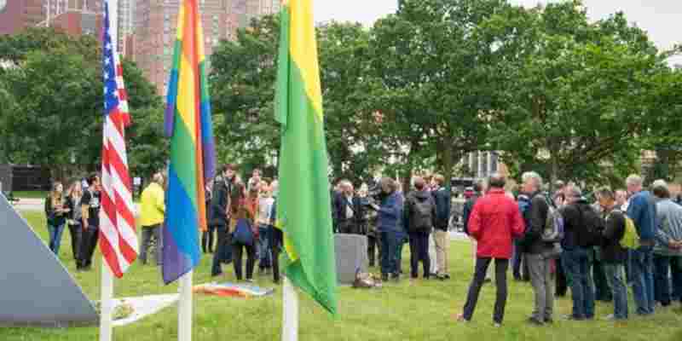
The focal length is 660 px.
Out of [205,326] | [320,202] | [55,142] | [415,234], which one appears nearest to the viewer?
[320,202]

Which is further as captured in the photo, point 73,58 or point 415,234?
point 73,58

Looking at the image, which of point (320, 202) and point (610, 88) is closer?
point (320, 202)

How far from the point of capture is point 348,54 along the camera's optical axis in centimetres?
4334

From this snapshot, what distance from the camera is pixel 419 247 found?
1414cm

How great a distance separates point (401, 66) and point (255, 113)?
1469 cm

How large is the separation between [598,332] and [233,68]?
150ft

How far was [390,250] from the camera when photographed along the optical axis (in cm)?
1370

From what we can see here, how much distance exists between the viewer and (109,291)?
6.71 meters

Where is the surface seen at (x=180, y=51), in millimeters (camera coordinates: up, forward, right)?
(1184, 6539, -1600)

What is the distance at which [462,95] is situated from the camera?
37.1 m

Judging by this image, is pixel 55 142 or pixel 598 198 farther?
pixel 55 142

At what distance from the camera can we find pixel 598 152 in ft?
111

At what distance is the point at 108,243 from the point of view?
712 cm

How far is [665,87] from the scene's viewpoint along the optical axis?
21.0 metres

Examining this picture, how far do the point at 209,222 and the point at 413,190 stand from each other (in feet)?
15.3

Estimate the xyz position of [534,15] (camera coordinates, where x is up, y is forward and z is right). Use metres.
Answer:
(8.57, 36.38, 10.74)

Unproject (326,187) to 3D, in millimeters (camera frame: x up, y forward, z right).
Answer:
(-129, 5090, -109)

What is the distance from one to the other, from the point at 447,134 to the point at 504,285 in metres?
30.7

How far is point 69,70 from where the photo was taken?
5669cm

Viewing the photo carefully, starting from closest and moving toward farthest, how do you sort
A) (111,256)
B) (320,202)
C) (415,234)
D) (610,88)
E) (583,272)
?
(320,202) < (111,256) < (583,272) < (415,234) < (610,88)

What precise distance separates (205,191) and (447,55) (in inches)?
1239

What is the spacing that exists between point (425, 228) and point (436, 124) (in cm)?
2570
